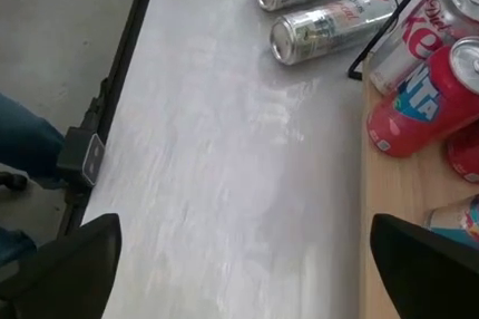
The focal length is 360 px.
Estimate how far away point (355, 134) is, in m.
0.436
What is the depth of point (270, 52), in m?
0.459
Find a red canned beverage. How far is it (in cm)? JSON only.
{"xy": [455, 89], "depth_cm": 27.3}
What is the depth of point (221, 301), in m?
0.355
